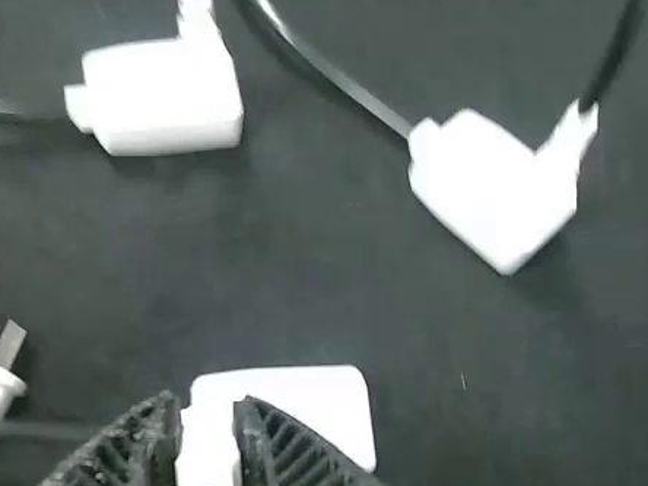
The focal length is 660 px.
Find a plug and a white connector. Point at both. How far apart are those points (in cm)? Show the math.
Plug: pixel (504, 194), depth ≈ 21.4 cm
White connector: pixel (153, 97), depth ≈ 22.0 cm
Offset across the image ≈ 11.9 cm
Depth offset = 22.0 - 21.4 = 0.6 cm
Total distance = √(offset across the image² + depth offset²) = √(11.9² + 0.6²) = 11.9 cm
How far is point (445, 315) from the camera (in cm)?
21.7
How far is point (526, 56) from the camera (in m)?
0.258
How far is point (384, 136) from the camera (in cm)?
24.1
